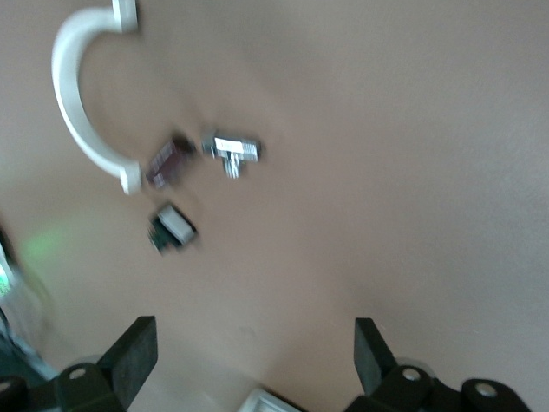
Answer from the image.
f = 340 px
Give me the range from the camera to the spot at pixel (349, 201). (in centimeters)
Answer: Somewhere near 33.8 centimeters.
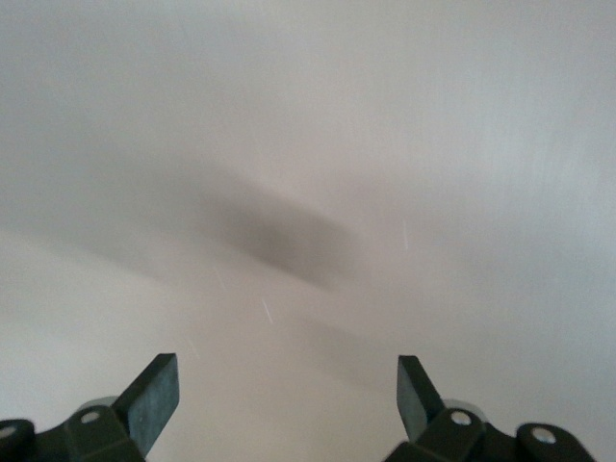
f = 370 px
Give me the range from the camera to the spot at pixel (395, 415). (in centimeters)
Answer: Somewhere near 25.2 centimeters.
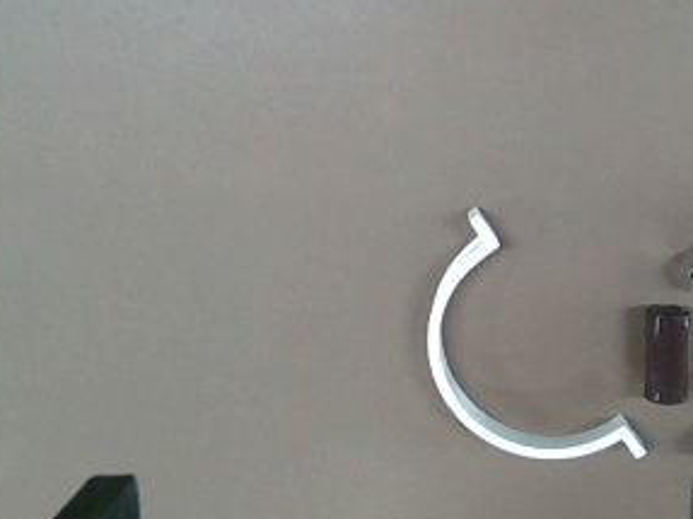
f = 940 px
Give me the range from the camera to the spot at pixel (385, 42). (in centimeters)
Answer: Somewhere near 61.4 centimeters.
